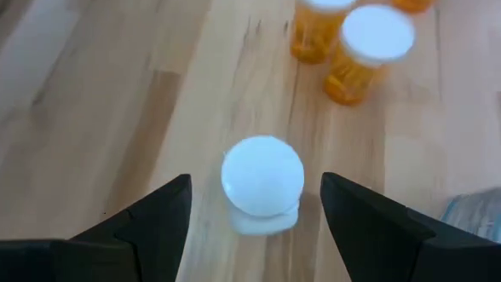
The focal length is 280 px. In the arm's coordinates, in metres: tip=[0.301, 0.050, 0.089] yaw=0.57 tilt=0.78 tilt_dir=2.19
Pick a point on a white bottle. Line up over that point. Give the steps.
White bottle: at (263, 177)
Where the gripper would land: (255, 196)
Error right in the picture ≈ 0.004 m
Error up in the picture ≈ 0.008 m
Picture right, in the arm's axes = (cos(yaw), sin(yaw)) = (cos(0.57), sin(0.57)) = (0.842, 0.540)
Picture up, in the arm's axes = (-sin(yaw), cos(yaw)) = (-0.540, 0.842)
Move = error right × picture right + error up × picture up = 0.004 × (0.842, 0.540) + 0.008 × (-0.540, 0.842) = (-0.001, 0.009) m
Target = tip + move = (0.301, 0.050) + (-0.001, 0.009) = (0.300, 0.059) m
Length of the move = √((-0.001)² + 0.009²) = 0.009 m
Lined up before moving (within 0.02 m)? 0.009 < 0.02, so yes
